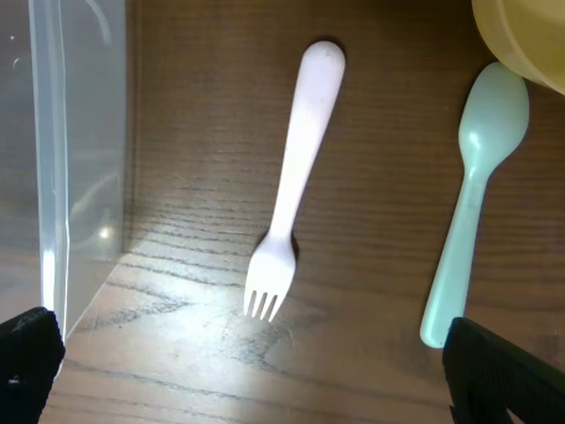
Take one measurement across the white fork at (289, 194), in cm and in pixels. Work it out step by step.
Real span ≈ 15.7 cm
Opposite edges: (259, 318), (328, 43)
Span in the image = √((328 - 259)² + (318 - 43)²) = 284 px
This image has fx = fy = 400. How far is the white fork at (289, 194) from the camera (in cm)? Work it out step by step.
Depth = focal length · real span / span in the image = 400 · 15.7 / 284 = 22.1 cm
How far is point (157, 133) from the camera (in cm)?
21.8
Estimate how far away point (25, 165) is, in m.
0.226
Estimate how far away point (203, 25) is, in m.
0.203
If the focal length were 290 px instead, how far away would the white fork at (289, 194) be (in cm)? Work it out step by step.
Depth = focal length · real span / span in the image = 290 · 15.7 / 284 = 16.0 cm
